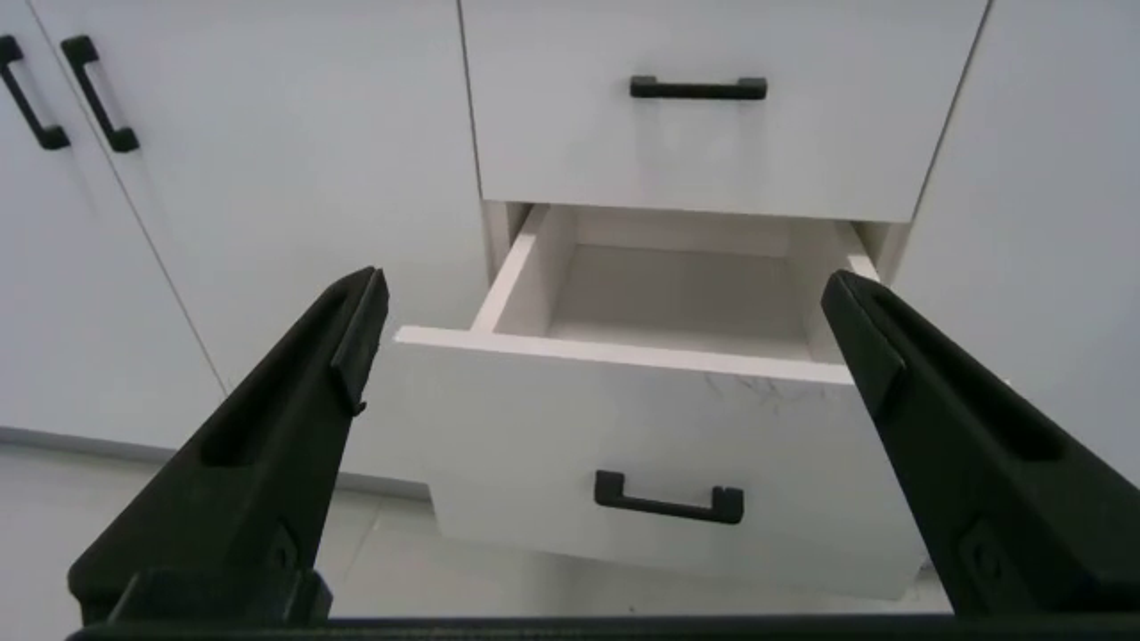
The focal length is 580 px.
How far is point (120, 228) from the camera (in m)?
0.627
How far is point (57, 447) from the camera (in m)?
0.964
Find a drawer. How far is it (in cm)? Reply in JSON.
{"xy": [816, 152], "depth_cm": 46.8}
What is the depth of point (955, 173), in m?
0.458
